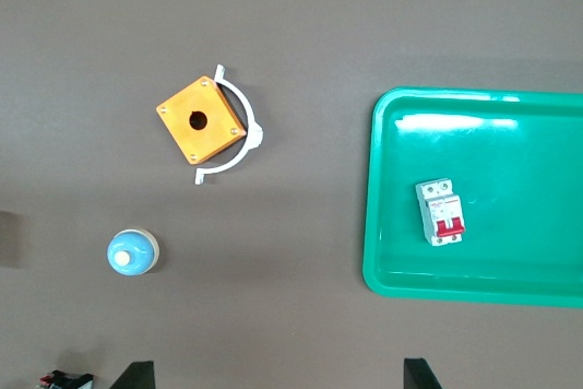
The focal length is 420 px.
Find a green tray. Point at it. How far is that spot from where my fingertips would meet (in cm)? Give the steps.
Where the fingertips would meet: at (279, 367), depth ≈ 16.4 cm
Green tray: at (545, 168), depth ≈ 53.5 cm
Ahead = object depth - fingertip depth = 53.5 - 16.4 = 37.1 cm
Right of the fingertips ≈ 31.4 cm
Down from the fingertips ≈ -11.7 cm
Total distance = sqrt(ahead^2 + right^2 + down^2) = sqrt(37.1^2 + 31.4^2 + (-11.7)^2) = 50.0 cm
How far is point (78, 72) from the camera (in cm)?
54.7
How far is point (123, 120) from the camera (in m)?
0.555
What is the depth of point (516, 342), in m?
0.576
